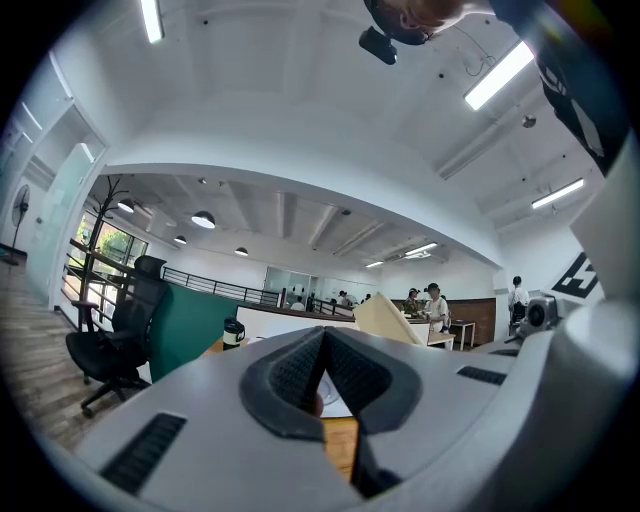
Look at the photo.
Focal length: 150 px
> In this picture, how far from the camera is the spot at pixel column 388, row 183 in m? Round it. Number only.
1.7
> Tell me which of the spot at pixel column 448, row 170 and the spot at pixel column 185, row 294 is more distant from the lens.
spot at pixel column 448, row 170
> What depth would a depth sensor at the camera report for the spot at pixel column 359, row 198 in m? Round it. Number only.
1.5
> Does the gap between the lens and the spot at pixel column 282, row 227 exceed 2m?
yes
